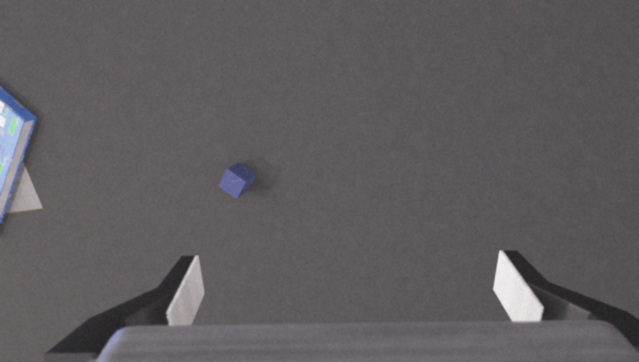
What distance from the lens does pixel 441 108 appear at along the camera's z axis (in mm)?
272

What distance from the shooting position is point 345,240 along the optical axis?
32.6 centimetres

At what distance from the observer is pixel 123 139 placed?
14.28 inches

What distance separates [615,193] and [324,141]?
0.187m

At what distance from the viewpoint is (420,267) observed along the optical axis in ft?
1.027

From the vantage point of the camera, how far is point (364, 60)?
278 millimetres

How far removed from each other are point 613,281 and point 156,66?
1.181 ft

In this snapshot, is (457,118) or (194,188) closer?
(457,118)

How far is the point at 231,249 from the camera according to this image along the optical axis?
364 mm

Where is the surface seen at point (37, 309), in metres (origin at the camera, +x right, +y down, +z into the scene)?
(-0.326, 0.148, 0.483)

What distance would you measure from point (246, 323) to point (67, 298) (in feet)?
0.723

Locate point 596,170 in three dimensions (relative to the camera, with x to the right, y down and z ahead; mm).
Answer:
(169, -6, 255)

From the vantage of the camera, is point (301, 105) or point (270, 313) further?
point (270, 313)

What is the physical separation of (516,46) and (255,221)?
8.93 inches

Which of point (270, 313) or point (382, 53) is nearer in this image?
point (382, 53)

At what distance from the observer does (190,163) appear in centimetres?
34.9

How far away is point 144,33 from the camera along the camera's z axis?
0.323 m
